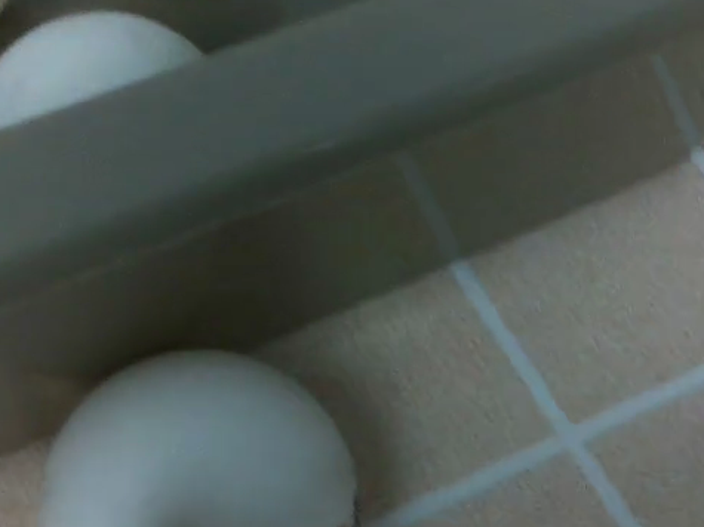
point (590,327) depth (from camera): 0.212 m
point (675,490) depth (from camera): 0.197 m
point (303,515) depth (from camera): 0.158 m
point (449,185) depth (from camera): 0.172 m
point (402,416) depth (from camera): 0.202 m
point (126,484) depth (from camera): 0.158 m
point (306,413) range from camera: 0.166 m
